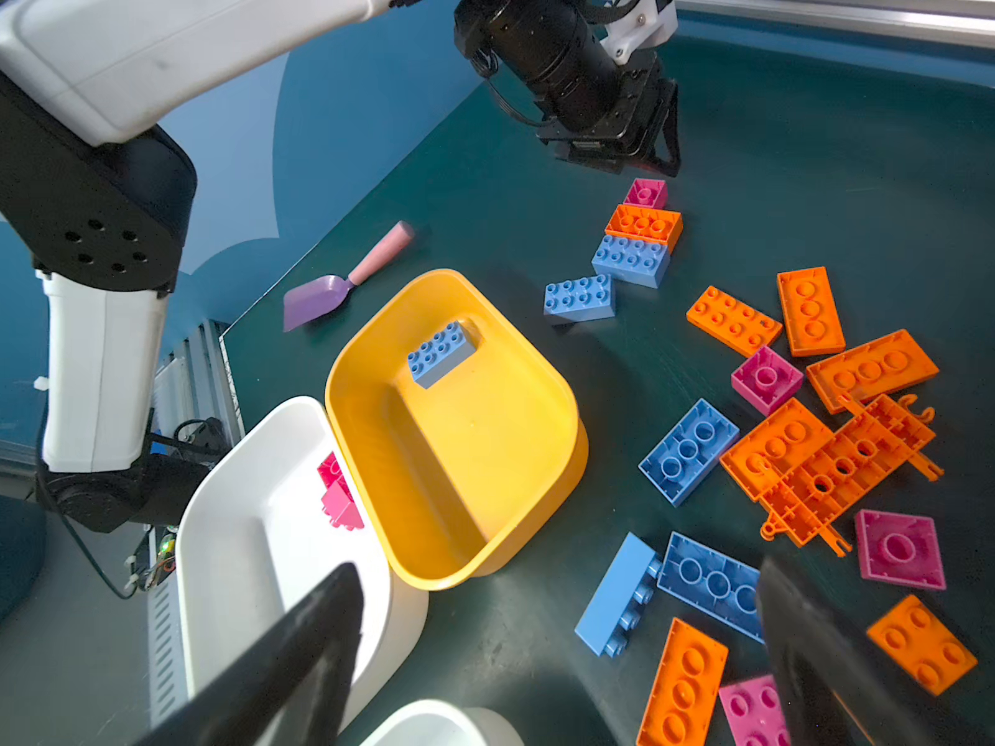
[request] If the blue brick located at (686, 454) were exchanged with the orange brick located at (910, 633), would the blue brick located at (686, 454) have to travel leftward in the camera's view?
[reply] no
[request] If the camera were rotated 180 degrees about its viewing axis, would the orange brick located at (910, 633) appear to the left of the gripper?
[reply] yes
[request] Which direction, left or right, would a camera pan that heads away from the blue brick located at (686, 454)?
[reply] left
